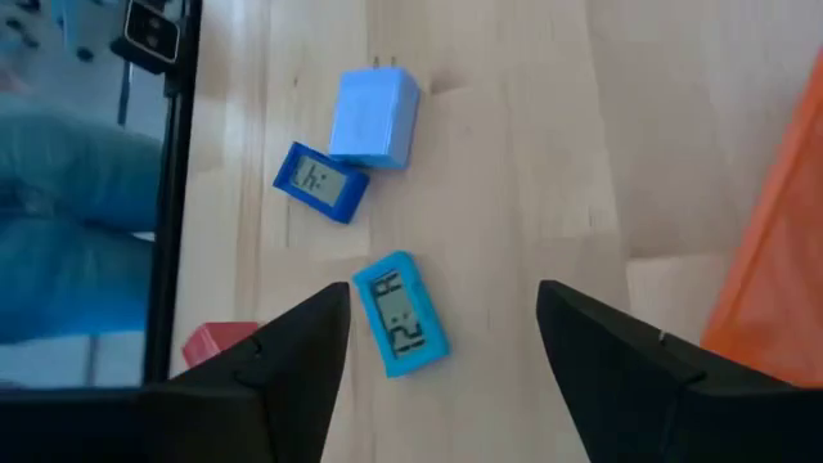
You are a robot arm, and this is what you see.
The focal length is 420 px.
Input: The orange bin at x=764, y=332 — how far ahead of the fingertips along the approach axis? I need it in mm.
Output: About 49mm.
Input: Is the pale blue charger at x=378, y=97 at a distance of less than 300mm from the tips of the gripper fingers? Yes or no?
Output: Yes.
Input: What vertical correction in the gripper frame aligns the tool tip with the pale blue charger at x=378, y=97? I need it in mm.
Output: Up: 42mm.
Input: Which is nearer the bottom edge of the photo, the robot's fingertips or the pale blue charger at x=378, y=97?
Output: The robot's fingertips.
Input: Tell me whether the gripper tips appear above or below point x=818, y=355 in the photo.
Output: Above.
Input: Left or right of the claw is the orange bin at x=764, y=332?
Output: Right.
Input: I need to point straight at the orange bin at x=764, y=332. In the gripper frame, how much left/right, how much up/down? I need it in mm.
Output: Right: 135mm, down: 44mm.
